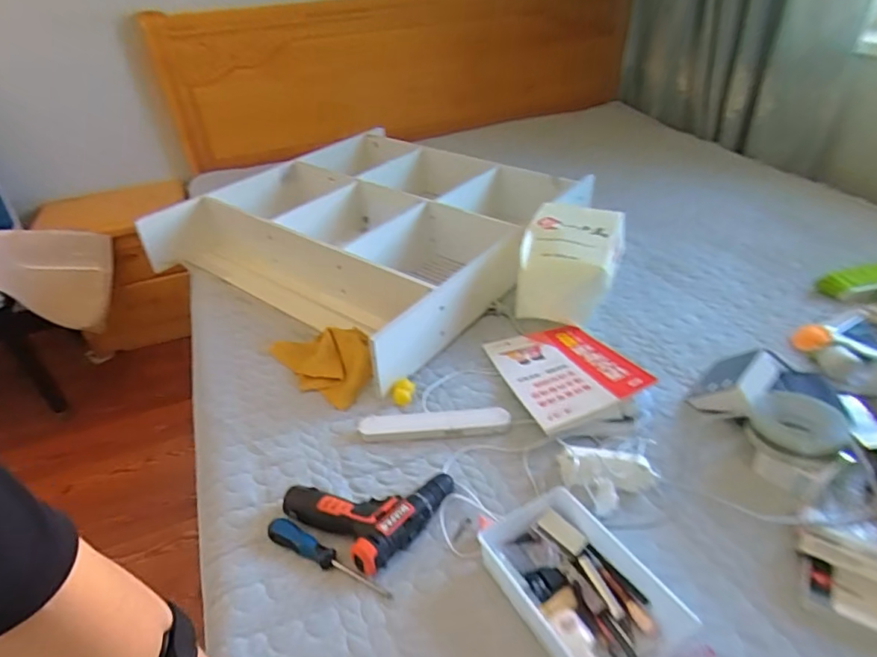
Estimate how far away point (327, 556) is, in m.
0.684
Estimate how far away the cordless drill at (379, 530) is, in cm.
76.6
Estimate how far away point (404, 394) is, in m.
0.944
